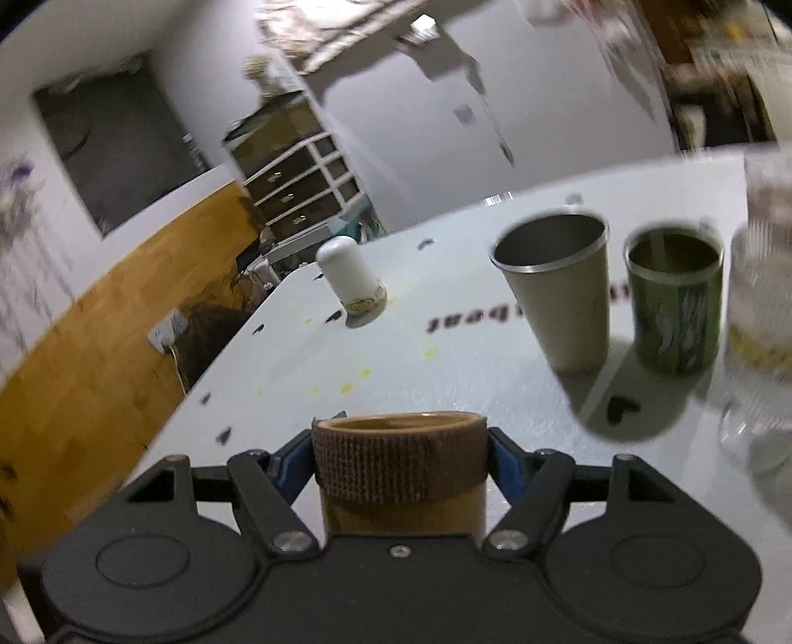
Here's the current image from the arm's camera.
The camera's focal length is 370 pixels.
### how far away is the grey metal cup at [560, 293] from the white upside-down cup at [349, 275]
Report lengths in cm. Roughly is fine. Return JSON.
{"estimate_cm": 33}

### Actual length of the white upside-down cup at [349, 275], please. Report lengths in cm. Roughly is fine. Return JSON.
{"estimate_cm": 11}

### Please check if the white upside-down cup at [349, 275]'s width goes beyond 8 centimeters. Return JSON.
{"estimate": false}

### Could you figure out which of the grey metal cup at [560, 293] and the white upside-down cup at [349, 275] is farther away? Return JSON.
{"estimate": "white upside-down cup"}

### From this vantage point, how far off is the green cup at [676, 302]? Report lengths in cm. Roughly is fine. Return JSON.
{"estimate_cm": 18}

